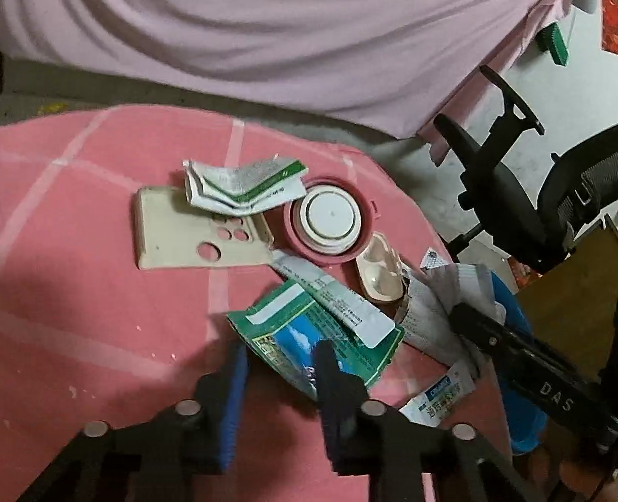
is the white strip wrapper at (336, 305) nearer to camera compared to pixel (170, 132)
Yes.
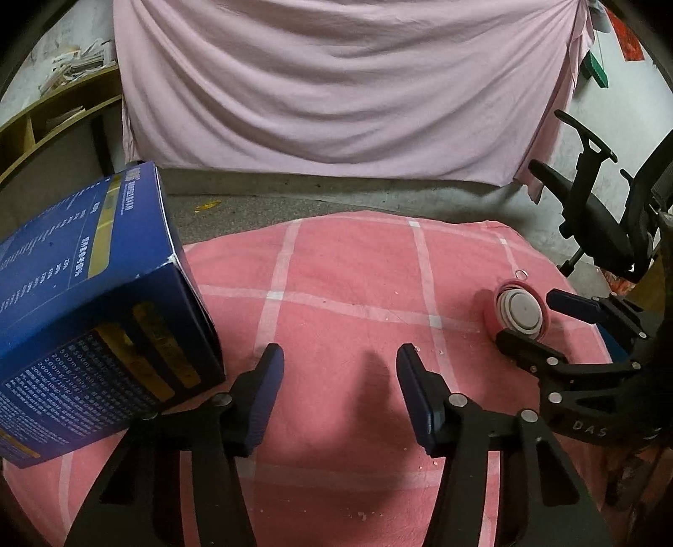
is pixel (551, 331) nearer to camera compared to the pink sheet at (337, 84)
Yes.
